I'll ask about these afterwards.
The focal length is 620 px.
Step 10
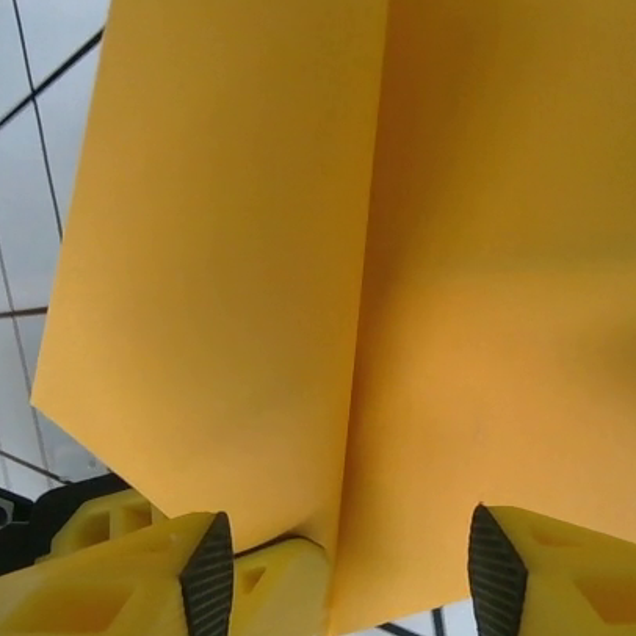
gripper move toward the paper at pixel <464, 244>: Right by 2.5 centimetres, up by 2.6 centimetres, forward by 5.9 centimetres.
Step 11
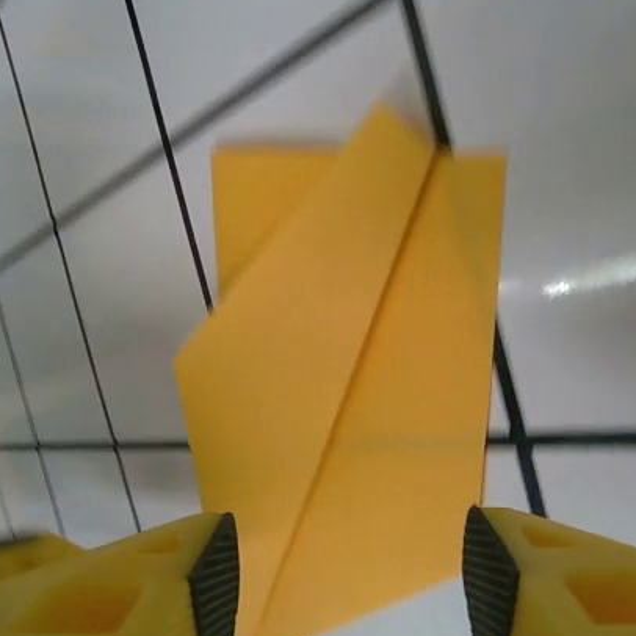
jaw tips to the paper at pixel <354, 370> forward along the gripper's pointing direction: 7.0 centimetres.
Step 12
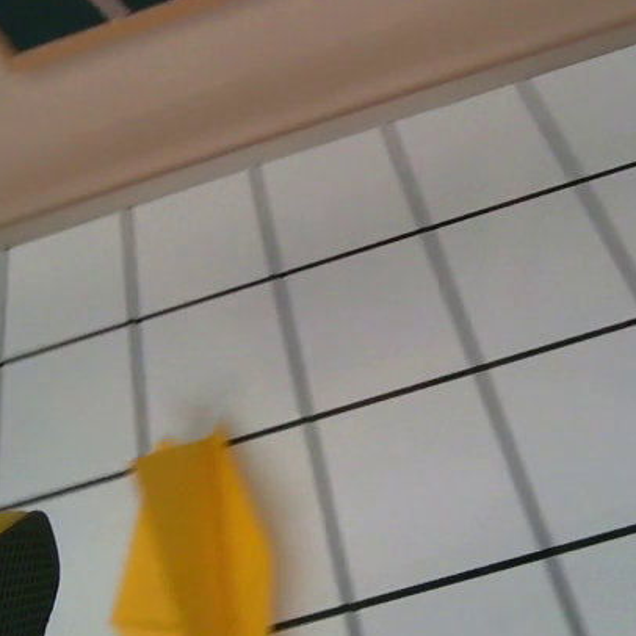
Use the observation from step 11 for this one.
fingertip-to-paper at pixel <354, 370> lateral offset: Right by 0.2 centimetres.
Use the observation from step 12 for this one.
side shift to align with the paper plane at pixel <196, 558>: Left by 7.5 centimetres.
